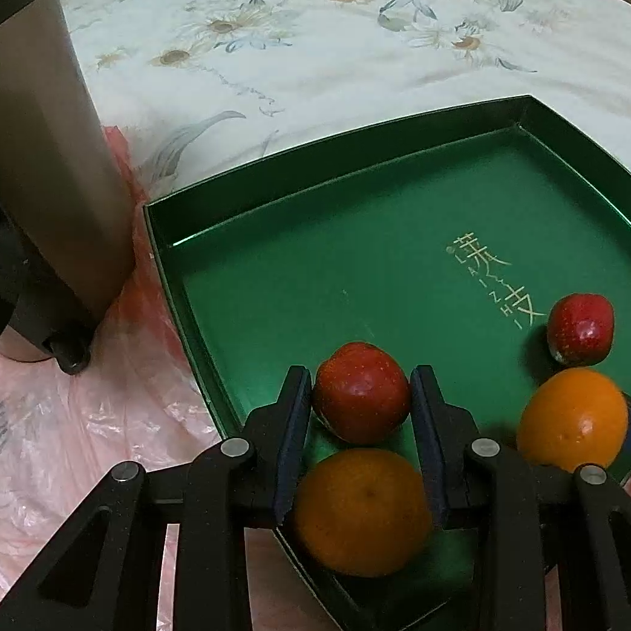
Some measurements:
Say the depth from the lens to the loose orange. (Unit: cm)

8.9 cm

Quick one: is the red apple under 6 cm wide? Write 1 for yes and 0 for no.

1

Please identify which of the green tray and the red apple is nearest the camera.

the red apple

